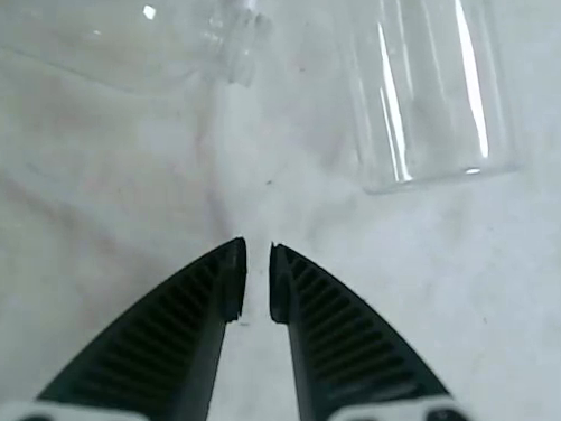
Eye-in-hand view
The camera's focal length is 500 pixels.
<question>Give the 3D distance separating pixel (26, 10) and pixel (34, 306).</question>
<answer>~4 in</answer>
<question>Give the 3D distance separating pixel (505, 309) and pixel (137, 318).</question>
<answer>~5 in</answer>
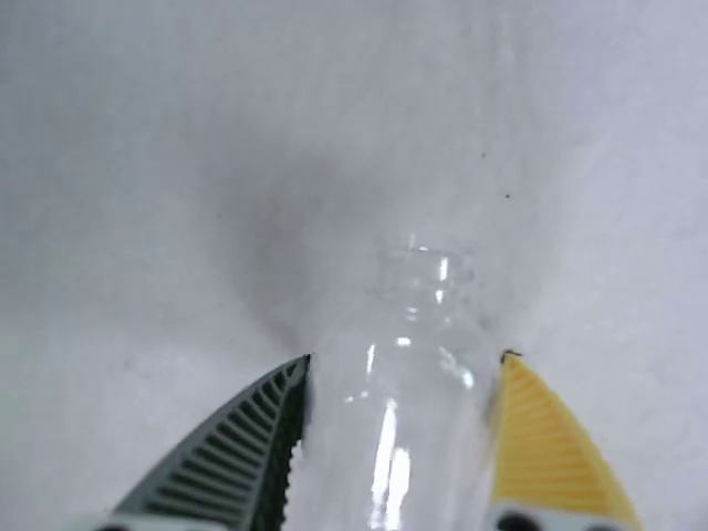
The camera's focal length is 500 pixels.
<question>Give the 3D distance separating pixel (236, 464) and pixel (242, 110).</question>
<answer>~3 in</answer>
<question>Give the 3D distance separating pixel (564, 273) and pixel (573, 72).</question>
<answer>~2 in</answer>
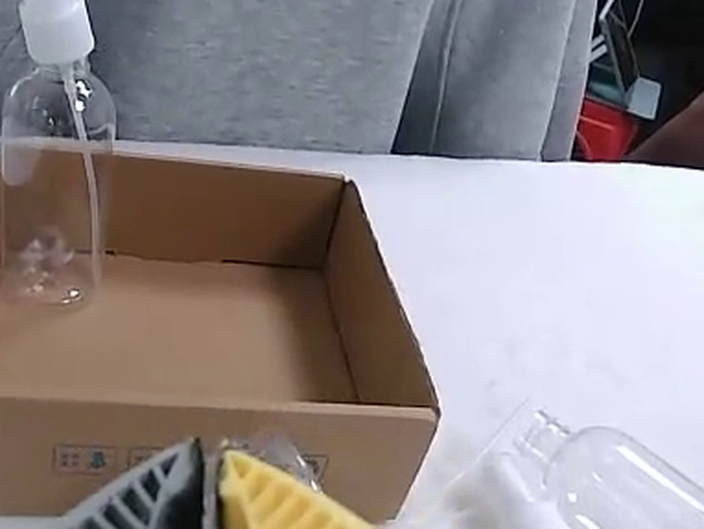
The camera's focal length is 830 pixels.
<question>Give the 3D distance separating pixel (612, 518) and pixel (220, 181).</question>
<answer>~8 in</answer>
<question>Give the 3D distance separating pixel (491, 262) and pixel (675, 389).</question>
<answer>~4 in</answer>
